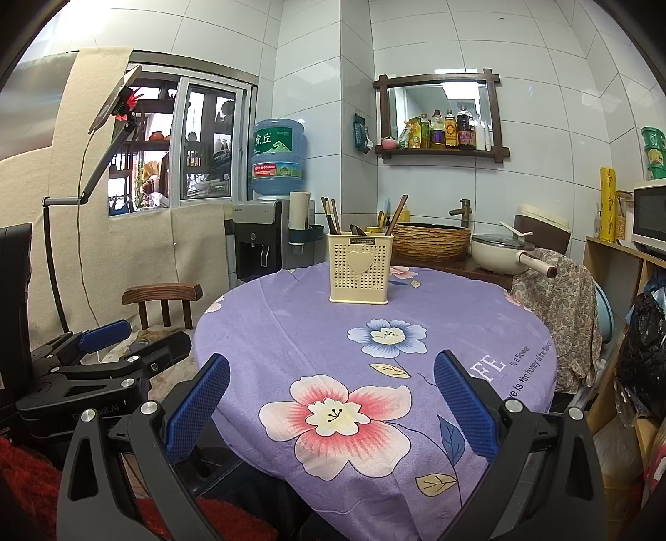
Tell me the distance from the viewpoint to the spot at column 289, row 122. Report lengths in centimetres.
~104.4 centimeters.
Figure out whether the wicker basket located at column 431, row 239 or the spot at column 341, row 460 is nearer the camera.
The spot at column 341, row 460.
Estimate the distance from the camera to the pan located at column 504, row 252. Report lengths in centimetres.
~77.3 centimeters.
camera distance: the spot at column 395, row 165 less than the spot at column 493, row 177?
No.
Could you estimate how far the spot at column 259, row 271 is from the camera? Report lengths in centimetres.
~126.2 centimeters.
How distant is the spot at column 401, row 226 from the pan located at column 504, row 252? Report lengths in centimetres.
~44.8 centimeters.
